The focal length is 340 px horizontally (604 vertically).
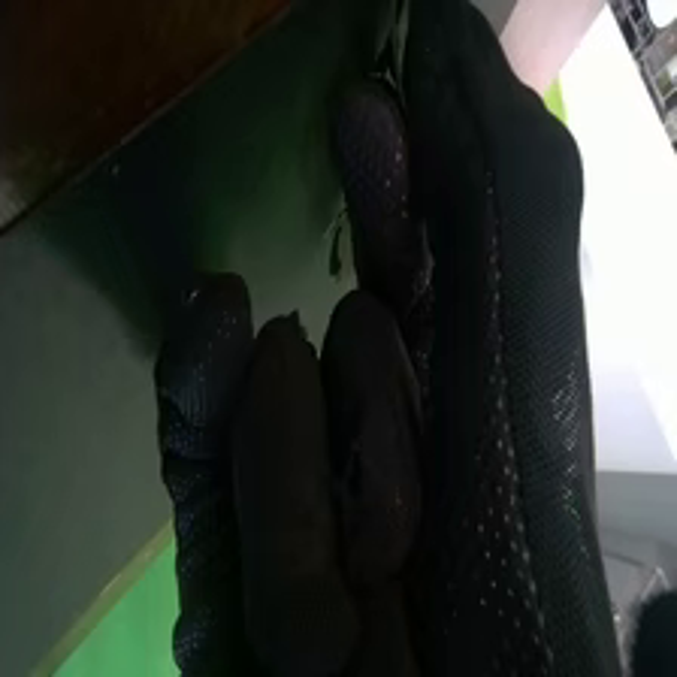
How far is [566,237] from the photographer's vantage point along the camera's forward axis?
0.064 metres

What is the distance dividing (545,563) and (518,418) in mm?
14

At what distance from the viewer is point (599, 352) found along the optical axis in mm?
2889

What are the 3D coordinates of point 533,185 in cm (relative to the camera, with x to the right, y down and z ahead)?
(3.6, -1.6, 6.4)

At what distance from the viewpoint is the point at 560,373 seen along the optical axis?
0.202ft

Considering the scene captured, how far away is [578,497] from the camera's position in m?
0.060

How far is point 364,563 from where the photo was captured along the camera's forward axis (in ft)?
0.223

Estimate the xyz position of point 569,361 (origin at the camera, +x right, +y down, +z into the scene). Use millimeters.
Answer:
(42, 3, 62)

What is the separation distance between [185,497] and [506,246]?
8.1 centimetres

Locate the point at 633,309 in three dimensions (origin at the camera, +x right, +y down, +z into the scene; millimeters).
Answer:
(2466, -126, 2863)

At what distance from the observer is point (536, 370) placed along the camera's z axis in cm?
6.1

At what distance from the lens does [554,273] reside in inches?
2.47

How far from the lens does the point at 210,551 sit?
0.086 meters

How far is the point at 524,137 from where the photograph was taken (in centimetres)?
6.5
